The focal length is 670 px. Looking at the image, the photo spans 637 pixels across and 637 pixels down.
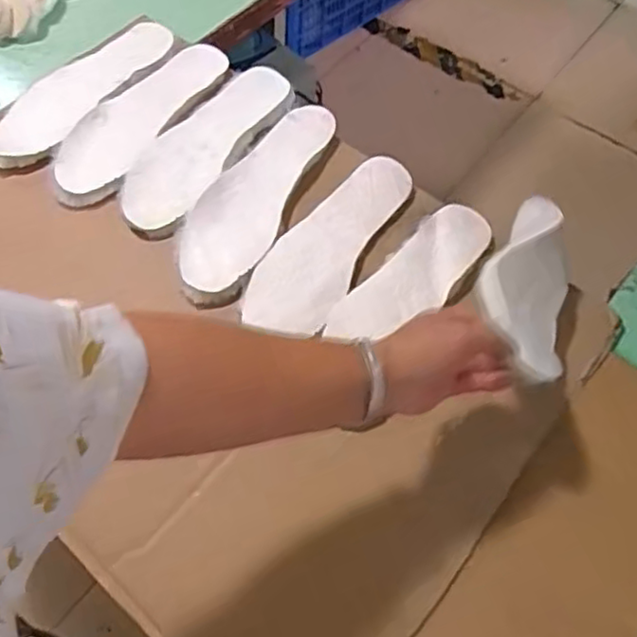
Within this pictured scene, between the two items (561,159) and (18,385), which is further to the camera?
(561,159)

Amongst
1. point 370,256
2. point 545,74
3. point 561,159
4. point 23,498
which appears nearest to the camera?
point 23,498

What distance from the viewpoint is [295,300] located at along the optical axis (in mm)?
671

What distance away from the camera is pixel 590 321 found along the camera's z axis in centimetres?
68.3

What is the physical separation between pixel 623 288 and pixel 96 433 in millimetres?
595

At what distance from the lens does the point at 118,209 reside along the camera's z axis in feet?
2.34

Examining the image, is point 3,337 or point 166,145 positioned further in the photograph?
point 166,145

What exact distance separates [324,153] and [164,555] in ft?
1.48

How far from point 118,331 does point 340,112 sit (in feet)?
5.05

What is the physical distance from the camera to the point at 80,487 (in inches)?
11.76

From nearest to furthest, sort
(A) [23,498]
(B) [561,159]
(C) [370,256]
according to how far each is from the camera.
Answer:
(A) [23,498], (C) [370,256], (B) [561,159]

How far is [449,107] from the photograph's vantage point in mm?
1821

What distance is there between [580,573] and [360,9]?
1.65 m

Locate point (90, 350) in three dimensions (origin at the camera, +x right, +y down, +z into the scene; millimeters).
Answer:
(-113, 15, 323)

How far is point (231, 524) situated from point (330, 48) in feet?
5.06

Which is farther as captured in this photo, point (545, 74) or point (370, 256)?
point (545, 74)

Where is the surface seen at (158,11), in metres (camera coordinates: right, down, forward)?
(-0.245, -0.470, 0.969)

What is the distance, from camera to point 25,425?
252 mm

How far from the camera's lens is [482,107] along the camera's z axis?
5.947 feet

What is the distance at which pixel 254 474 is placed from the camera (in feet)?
1.97

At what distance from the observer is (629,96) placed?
168.1 centimetres

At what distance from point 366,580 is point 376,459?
0.10m

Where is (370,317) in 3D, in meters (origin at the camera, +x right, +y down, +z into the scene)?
(0.049, -0.003, 0.667)
